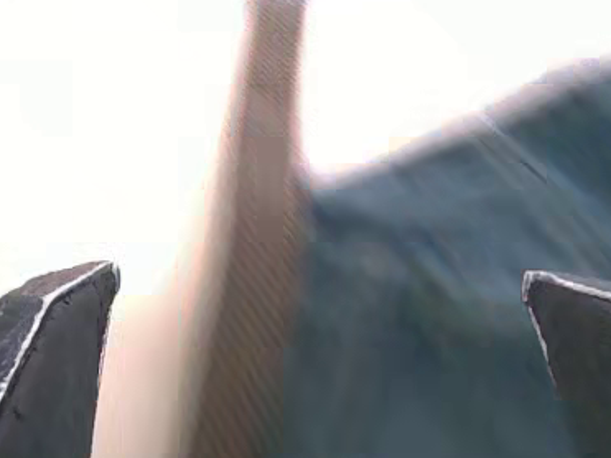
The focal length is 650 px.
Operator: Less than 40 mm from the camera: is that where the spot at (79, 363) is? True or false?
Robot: False
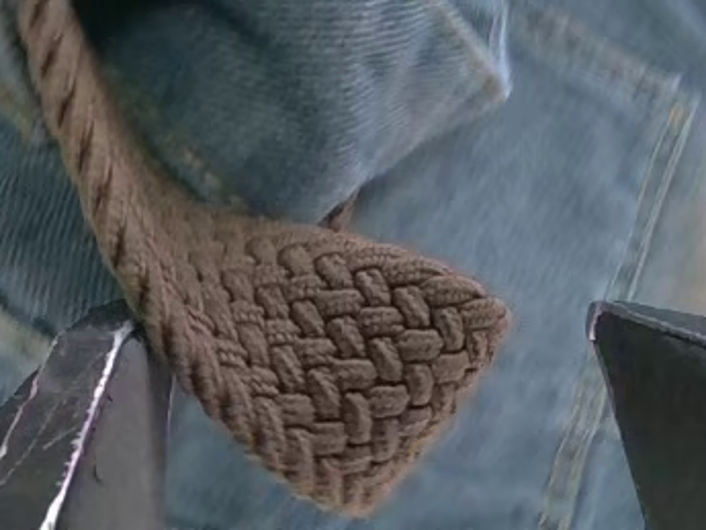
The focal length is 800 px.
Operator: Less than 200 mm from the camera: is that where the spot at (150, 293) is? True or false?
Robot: True
